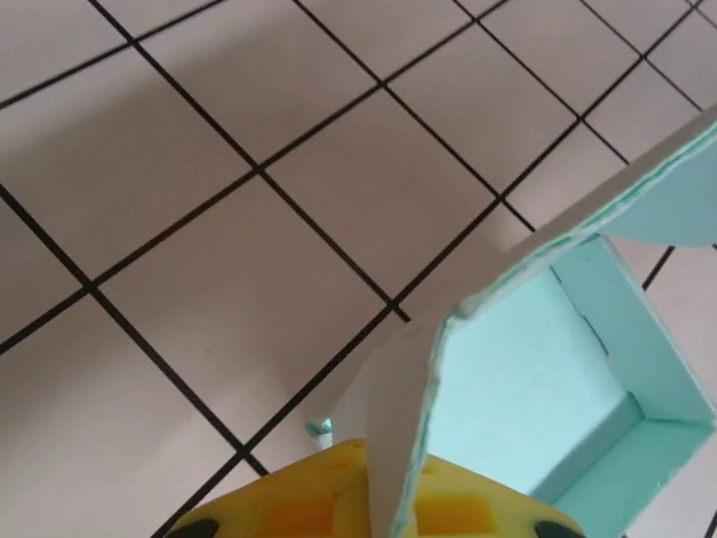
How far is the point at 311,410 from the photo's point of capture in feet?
0.746

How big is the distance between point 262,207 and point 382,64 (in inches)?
5.07

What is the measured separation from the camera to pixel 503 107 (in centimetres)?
32.7

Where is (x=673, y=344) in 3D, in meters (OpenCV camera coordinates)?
(0.145, 0.035, 0.227)

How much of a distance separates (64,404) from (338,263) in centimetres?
13.6

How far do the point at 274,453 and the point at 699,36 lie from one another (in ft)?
1.525

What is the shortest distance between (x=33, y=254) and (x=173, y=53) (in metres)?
0.132

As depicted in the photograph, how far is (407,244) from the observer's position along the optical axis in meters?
0.272

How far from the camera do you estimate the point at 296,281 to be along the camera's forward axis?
0.816 ft

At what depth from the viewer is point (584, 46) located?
37.2 centimetres

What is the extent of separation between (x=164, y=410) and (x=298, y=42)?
222 millimetres

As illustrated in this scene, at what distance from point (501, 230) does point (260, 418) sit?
0.556ft

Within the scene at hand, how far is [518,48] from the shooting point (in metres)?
0.353

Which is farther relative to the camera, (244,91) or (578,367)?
(244,91)

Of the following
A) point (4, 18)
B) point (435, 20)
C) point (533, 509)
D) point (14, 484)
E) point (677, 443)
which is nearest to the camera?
point (533, 509)

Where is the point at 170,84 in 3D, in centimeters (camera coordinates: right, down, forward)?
(-10.1, -9.9, 27.2)

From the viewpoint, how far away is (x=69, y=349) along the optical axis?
21.2 centimetres

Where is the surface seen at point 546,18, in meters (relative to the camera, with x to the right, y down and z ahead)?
(0.139, -0.185, 0.372)

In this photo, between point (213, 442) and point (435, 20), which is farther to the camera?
point (435, 20)

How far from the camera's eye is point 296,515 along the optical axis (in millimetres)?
70

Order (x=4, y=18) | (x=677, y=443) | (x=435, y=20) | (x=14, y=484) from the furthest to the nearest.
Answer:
(x=435, y=20)
(x=4, y=18)
(x=677, y=443)
(x=14, y=484)

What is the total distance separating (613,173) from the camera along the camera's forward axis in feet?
1.086

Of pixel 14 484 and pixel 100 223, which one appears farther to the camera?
pixel 100 223
